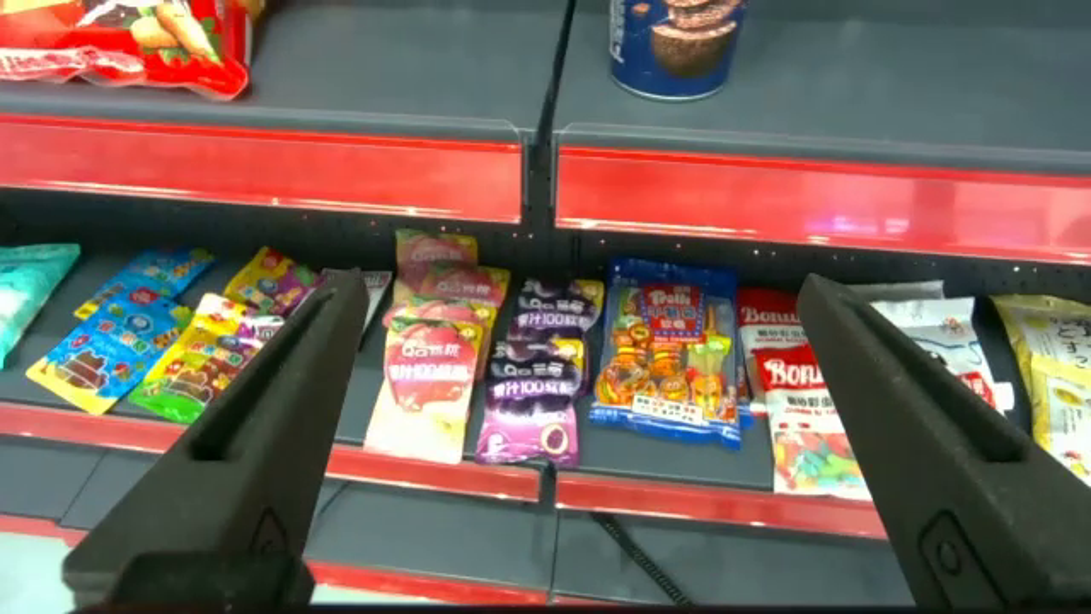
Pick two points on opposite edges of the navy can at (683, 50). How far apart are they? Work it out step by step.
True span ≈ 6.1 cm
Edges: (611, 50), (733, 50)
Apparent span = 733 - 611 = 122 px
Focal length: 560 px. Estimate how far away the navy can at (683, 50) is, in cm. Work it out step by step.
Depth = focal length × true span / apparent span = 560 × 6.1 / 122 = 28.0 cm
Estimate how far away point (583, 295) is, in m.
0.71
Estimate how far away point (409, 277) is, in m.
0.74
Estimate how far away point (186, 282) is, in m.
0.77
